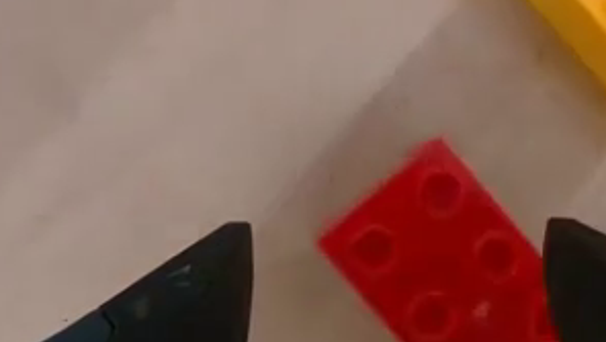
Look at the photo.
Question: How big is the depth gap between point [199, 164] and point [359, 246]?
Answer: 0.8 inches, approximately.

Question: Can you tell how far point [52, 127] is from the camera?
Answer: Looks like 5.7 inches.

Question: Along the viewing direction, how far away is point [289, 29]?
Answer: Looks like 5.7 inches.

